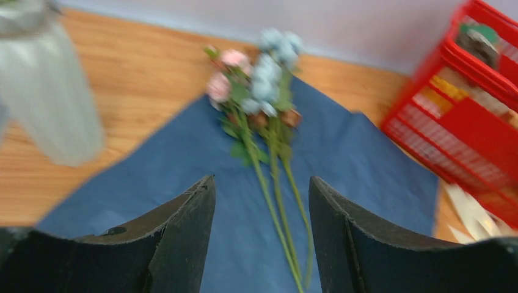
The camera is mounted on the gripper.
> When pixel columns are numbered from the left, which object has the smaller column index, the vase @ (46, 91) or the stem @ (274, 120)?
the vase
> If you stuck a marker halfway between the vase @ (46, 91) and the stem @ (274, 120), which side of the marker would the vase @ (46, 91) be on, left or right?
left
> Towing the pale blue flower @ (250, 106) and the vase @ (46, 91) away from the lens together, is the pale blue flower @ (250, 106) the trailing one?
no
> In a camera coordinate system whose z axis points into the scene, would the stem @ (274, 120) sit at a higher z than the vase @ (46, 91)?
yes
